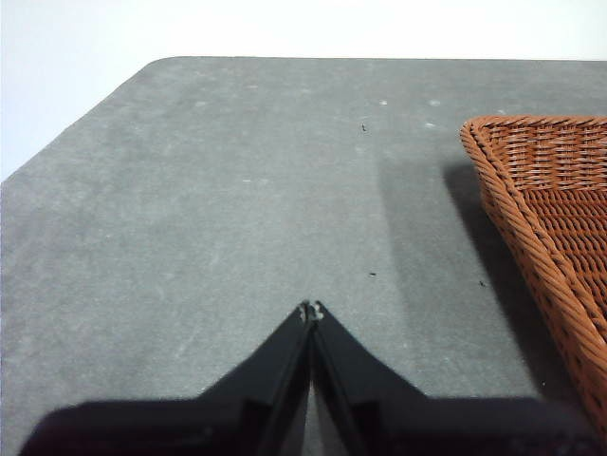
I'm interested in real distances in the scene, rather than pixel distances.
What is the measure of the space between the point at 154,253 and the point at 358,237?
153 mm

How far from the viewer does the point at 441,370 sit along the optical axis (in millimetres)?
238

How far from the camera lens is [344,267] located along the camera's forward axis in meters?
0.30

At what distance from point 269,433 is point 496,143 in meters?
0.35

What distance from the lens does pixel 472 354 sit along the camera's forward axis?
247mm

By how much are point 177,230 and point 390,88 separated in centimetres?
38.4

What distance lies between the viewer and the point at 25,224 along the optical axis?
34.5cm

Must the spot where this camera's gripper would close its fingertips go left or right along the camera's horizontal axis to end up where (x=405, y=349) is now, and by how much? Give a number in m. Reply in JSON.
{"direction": "right", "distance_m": 0.055}

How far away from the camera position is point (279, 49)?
0.70m

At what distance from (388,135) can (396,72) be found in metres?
0.22

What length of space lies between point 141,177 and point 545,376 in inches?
14.00

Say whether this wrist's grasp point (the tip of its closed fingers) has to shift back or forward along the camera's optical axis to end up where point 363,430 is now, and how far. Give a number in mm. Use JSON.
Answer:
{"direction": "back", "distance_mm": 67}

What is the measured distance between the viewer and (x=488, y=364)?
0.24 meters

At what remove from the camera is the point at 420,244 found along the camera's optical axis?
0.33 m

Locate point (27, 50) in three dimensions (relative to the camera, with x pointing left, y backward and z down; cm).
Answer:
(45.3, -68.8, -28.4)

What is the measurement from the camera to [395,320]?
10.49 inches

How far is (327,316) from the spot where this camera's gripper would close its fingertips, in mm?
16

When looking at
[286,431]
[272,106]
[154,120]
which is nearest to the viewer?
[286,431]

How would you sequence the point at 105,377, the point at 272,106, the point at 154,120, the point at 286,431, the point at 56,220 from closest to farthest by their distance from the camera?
the point at 286,431 → the point at 105,377 → the point at 56,220 → the point at 154,120 → the point at 272,106

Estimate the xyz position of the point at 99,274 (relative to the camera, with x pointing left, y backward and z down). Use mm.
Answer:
(147, -300, 31)

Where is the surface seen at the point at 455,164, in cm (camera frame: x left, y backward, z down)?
(-14.2, -42.2, -6.2)

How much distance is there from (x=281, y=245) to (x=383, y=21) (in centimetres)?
50.0

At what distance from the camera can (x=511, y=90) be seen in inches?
22.99

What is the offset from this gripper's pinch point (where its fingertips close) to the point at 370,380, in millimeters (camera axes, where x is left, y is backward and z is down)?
(-12, 48, 3)

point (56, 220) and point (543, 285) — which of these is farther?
point (56, 220)

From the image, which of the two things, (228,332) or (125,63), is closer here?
(228,332)
